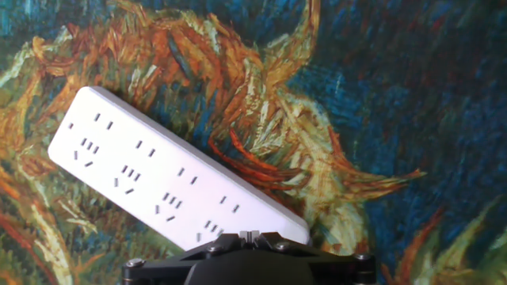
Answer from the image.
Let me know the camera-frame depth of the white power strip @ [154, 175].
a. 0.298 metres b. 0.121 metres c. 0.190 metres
a
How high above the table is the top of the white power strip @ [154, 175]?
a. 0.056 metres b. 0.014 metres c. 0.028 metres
c
